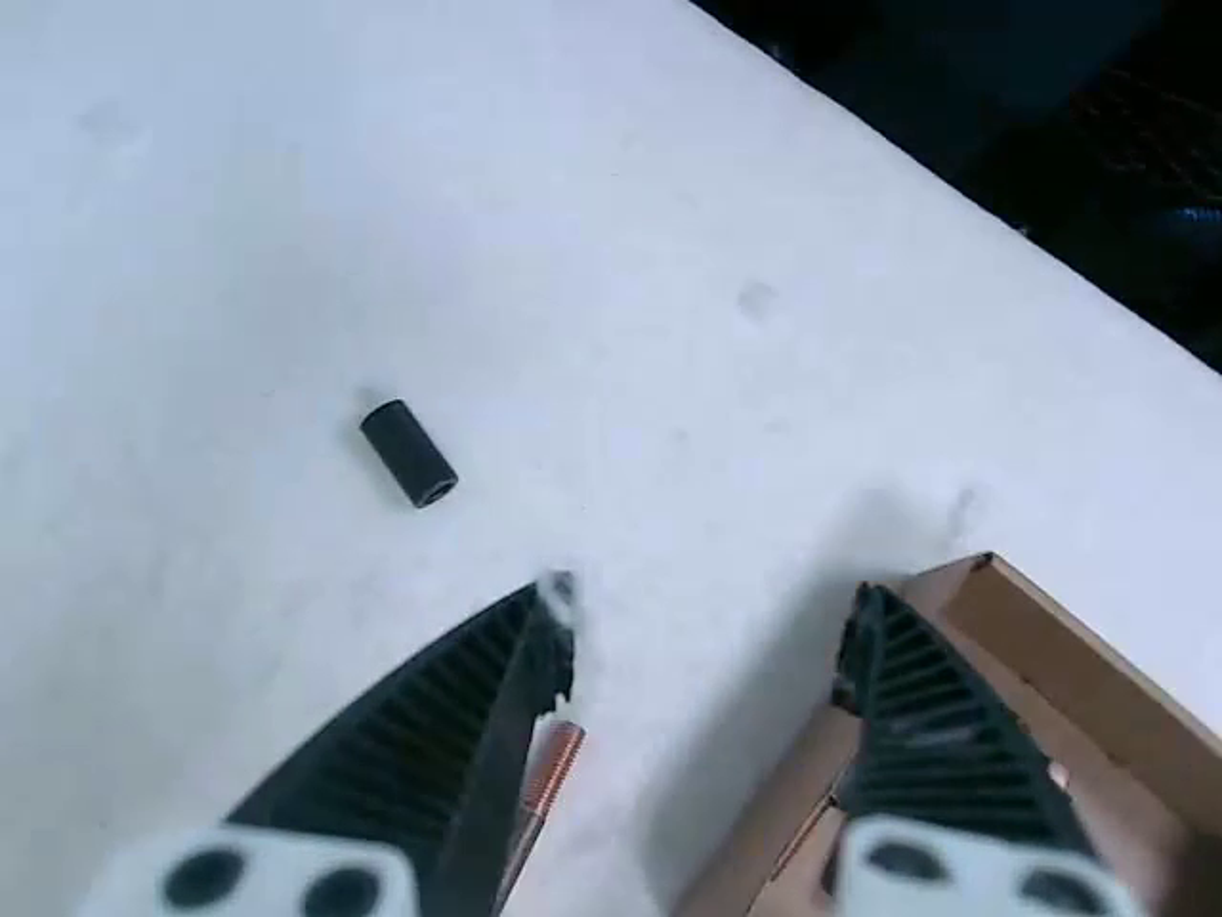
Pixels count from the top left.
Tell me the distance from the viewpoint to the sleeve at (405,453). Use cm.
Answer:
~27.1 cm
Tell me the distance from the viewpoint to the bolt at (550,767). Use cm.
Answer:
~26.0 cm
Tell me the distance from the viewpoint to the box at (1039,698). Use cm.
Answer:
~28.1 cm
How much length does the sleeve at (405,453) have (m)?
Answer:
~0.035 m
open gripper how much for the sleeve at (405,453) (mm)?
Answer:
~16 mm
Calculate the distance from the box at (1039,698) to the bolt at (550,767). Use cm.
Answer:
~15.9 cm
